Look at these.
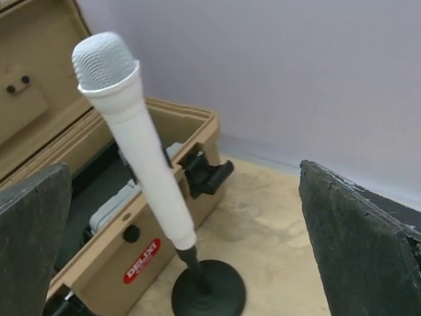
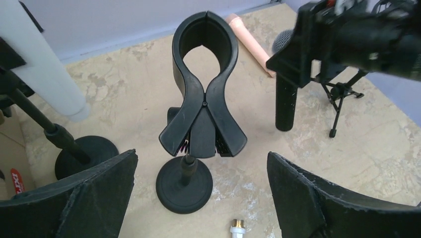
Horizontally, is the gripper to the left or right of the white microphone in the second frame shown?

Right

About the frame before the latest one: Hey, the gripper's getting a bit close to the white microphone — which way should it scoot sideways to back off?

Right

